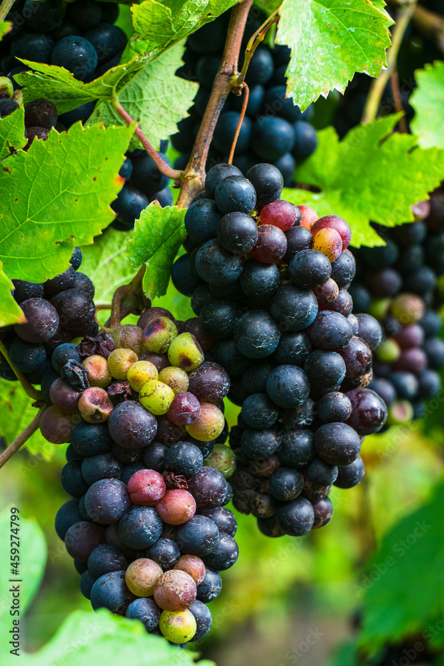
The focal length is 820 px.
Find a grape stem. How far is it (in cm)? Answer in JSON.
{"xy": [146, 143], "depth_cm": 27.8}
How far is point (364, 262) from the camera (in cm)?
37.2
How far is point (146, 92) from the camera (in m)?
0.303
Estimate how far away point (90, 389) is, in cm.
24.9
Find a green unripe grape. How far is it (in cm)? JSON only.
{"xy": [186, 352], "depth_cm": 25.3}
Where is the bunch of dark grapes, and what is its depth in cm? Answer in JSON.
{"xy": [281, 342], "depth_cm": 25.6}
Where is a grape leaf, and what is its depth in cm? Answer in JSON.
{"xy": [72, 86], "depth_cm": 26.2}
